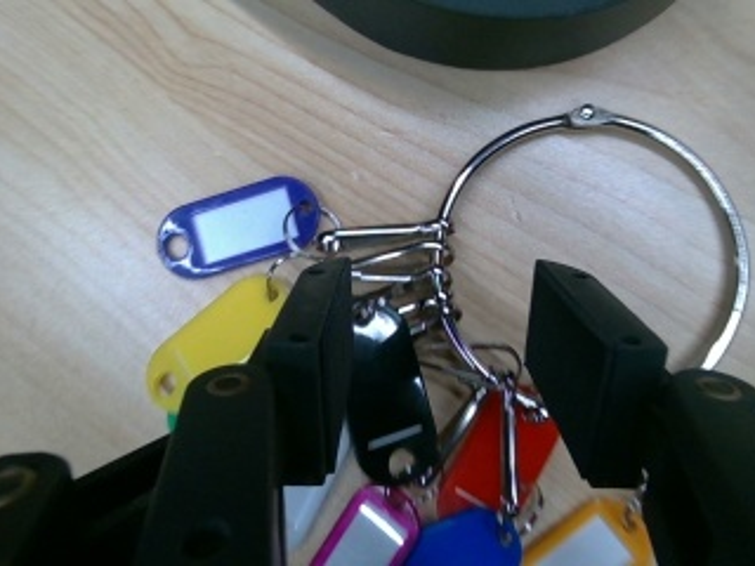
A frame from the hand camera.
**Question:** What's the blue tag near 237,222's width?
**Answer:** Looks like 2.0 centimeters.

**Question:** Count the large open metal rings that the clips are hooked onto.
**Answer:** One large ring

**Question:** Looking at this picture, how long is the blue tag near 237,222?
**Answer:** Approximately 4.7 centimeters.

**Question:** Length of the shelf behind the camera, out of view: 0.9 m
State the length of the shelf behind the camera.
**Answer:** 0.9 m

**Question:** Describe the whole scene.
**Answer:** A bunch of colorful plastic key tags hangs from metal clips on a large silver ring, resting on a light wooden surface. Black gripper fingers reach in from the bottom on both sides, and part of a dark rounded object shows at the top edge.

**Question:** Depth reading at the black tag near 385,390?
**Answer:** Close to 12.6 centimeters.

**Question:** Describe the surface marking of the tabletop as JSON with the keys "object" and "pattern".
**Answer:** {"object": "tabletop", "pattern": "wood grain"}

